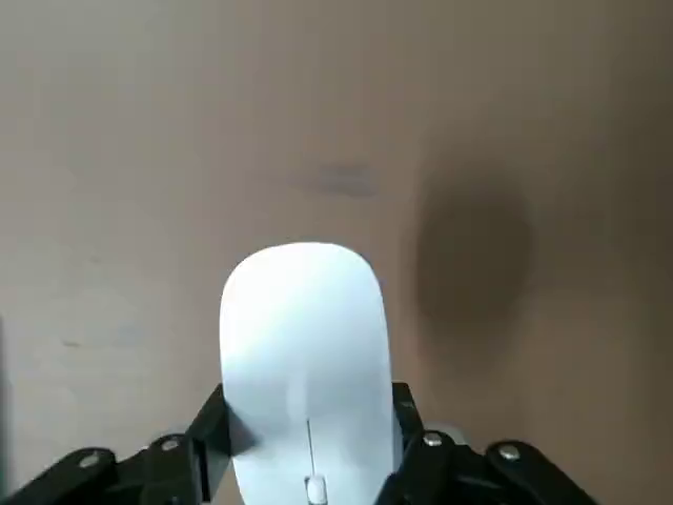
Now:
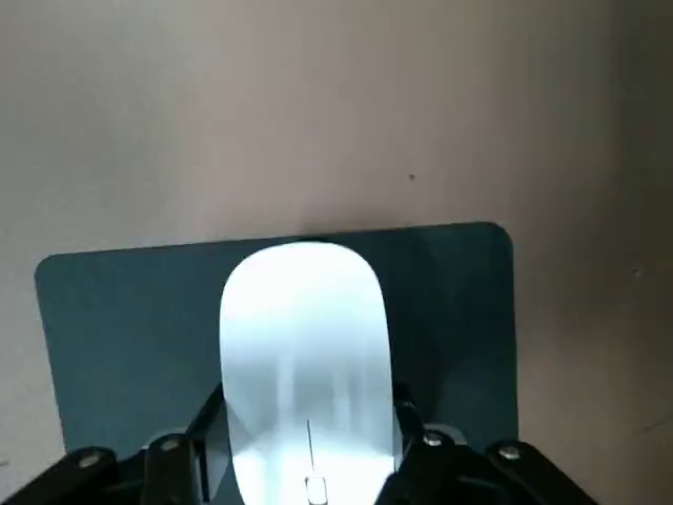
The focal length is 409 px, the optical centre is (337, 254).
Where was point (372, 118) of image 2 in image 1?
out of view
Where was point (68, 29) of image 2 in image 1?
out of view
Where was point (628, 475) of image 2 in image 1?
hidden
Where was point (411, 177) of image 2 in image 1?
out of view
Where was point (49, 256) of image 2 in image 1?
out of view
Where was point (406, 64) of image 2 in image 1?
out of view
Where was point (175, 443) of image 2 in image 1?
on the gripper
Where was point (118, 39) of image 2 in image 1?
out of view
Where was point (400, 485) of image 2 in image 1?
on the gripper
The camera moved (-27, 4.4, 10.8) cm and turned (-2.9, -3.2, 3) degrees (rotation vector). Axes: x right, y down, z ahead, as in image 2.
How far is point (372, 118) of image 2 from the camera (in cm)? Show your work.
Same point in image 1: out of view, so can't triangulate
Depth by eye ≈ 16.4 cm
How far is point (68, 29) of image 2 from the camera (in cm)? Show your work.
Same point in image 1: out of view, so can't triangulate
Depth by eye ≈ 17.1 cm
